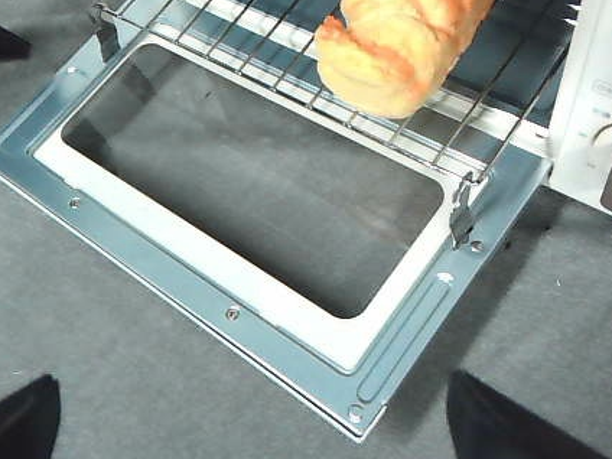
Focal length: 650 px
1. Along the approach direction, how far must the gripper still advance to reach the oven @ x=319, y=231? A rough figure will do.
26 centimetres
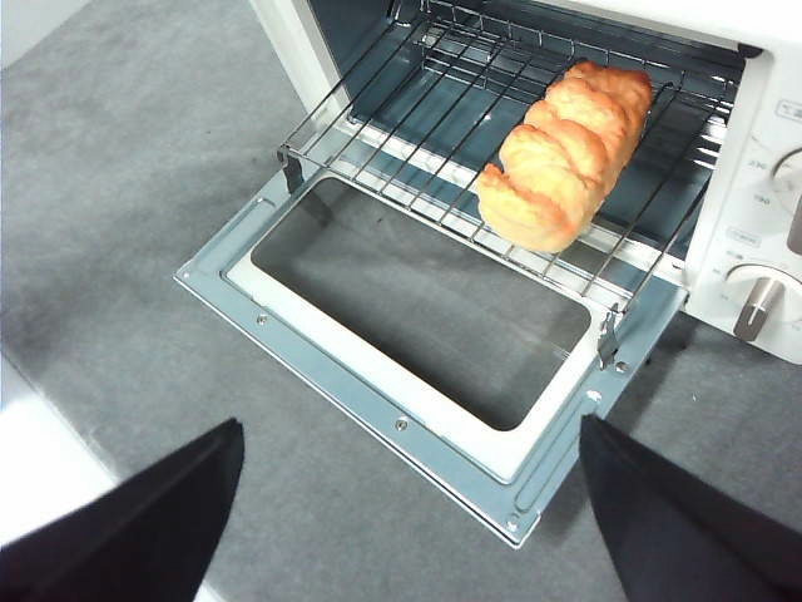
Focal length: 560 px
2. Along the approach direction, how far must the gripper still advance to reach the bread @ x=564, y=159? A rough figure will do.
17 centimetres
